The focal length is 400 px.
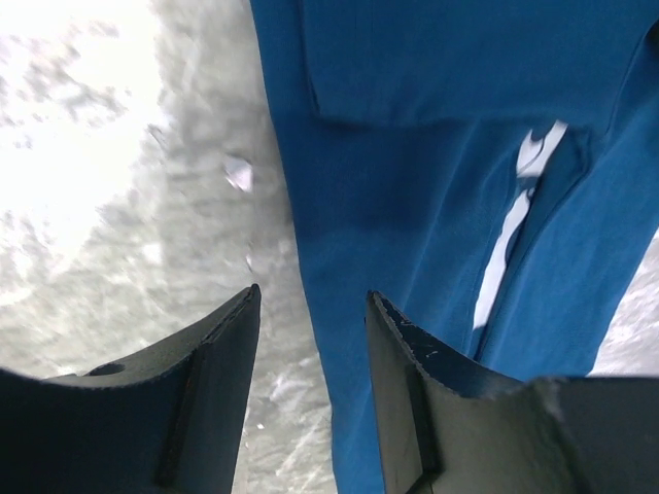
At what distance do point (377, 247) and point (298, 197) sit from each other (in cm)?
4.4

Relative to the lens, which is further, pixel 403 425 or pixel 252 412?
pixel 252 412

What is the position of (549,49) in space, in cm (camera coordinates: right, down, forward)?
(8.5, -7.7, 15.3)

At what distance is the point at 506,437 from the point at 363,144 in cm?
13.2

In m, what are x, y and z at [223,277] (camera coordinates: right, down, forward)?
(-0.046, 0.012, 0.178)

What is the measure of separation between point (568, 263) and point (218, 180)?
0.204 metres

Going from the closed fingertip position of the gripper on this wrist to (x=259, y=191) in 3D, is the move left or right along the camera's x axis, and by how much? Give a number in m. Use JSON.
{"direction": "left", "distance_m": 0.021}

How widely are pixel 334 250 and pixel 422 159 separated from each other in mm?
54

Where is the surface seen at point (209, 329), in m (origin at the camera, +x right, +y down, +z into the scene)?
(-0.030, 0.020, 0.100)

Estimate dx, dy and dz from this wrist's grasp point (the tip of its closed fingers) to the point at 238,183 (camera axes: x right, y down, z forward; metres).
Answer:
(-0.029, -0.043, 0.007)

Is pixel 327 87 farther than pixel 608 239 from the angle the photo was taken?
No

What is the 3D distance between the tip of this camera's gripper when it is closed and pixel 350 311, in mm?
56

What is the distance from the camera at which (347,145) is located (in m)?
0.156

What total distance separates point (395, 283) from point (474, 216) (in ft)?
0.158

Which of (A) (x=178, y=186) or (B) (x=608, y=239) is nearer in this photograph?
(A) (x=178, y=186)

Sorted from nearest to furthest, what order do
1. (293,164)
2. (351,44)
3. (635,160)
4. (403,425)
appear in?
1. (403,425)
2. (351,44)
3. (293,164)
4. (635,160)

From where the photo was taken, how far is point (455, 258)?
0.198 m

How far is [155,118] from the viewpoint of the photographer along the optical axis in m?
0.136

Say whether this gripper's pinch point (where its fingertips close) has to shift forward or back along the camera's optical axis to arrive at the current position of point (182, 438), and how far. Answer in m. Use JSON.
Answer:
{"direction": "back", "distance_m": 0.076}

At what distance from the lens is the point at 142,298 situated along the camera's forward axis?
0.565 feet

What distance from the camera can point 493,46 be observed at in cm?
14.7

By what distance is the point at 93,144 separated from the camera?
0.442 ft

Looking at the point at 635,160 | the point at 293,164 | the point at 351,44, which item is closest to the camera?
the point at 351,44

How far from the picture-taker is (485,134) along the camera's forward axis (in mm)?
171

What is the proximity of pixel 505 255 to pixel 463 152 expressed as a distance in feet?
0.244

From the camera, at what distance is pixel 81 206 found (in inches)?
5.69

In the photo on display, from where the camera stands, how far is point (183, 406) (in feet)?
0.243
